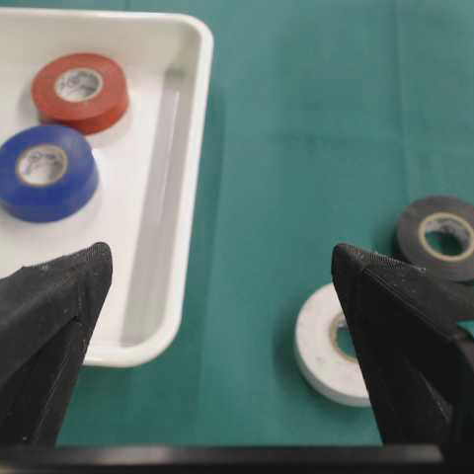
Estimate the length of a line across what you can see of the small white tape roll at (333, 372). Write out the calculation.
Actual size ~ 6.5 cm
Edges: (308, 300), (340, 402)
Size in pixels = sqrt((340 - 308)**2 + (402 - 300)**2) = 107 px
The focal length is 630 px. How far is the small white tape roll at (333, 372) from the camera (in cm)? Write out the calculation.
Distance = focal length * actual size / size in pixels = 630 * 6.5 / 107 = 38.3 cm
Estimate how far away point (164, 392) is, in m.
0.389
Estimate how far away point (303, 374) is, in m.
0.391
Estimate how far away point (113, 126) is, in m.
0.501
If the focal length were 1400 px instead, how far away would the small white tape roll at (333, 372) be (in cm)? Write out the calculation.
Distance = focal length * actual size / size in pixels = 1400 * 6.5 / 107 = 85.0 cm
